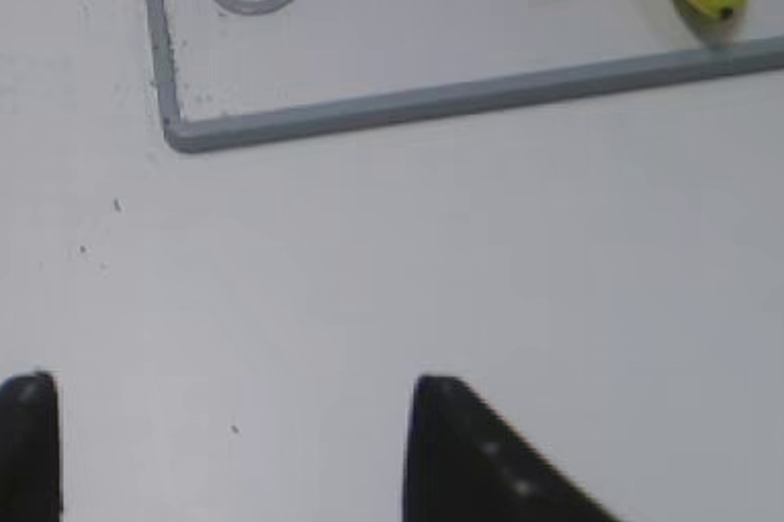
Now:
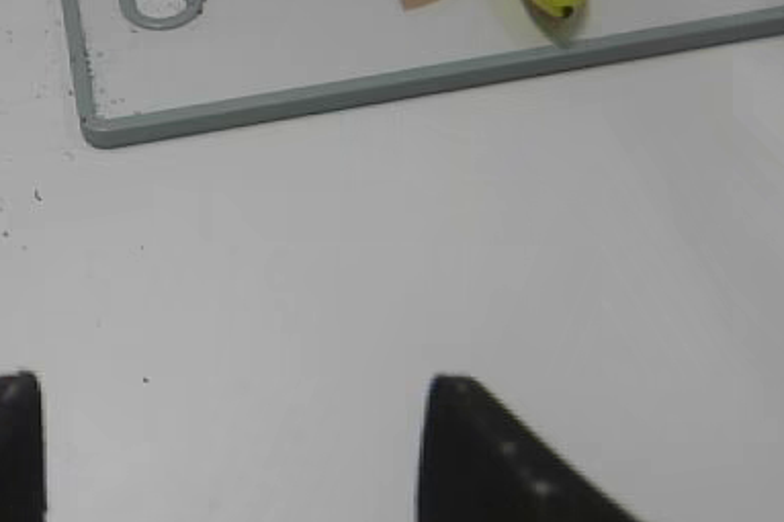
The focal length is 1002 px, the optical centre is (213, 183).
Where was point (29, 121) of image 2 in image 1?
[107, 117]
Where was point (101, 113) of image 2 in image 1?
[184, 114]
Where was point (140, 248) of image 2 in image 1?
[227, 272]
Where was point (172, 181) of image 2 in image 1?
[264, 193]
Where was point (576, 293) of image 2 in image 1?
[722, 351]
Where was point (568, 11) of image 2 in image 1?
[726, 13]
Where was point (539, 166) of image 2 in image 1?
[683, 194]
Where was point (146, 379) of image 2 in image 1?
[232, 425]
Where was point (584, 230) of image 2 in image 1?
[734, 274]
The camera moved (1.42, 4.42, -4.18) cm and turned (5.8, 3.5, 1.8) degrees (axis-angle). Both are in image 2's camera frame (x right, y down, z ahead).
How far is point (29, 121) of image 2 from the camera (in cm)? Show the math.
Same point in image 1: (107, 117)
Lens distortion: small
Without the rotation = (107, 117) rotated by (-5.8, -3.5, -1.8) degrees = (44, 223)
Parallax in y = 223 − 121 = 102 px
Pixels from centre = 223 − 183 = 40 px
Depth = (focal length × move down − pixels from centre × move ahead) ÷ parallax = (1002 × 4.42 − 40 × (-4.18)) ÷ 102 = (4428.84 − (-167.2)) ÷ 102 = 4596.04 ÷ 102 = 45.1 cm
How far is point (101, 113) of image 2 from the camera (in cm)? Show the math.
Same point in image 1: (184, 114)
Lens distortion: small
Without the rotation = (184, 114) rotated by (-5.8, -3.5, -1.8) degrees = (122, 217)
Parallax in y = 217 − 113 = 104 px
Pixels from centre = 217 − 183 = 34 px
Depth = (focal length × move down − pixels from centre × move ahead) ÷ parallax = (1002 × 4.42 − 34 × (-4.18)) ÷ 104 = (4428.84 − (-142.12)) ÷ 104 = 4570.96 ÷ 104 = 44.0 cm
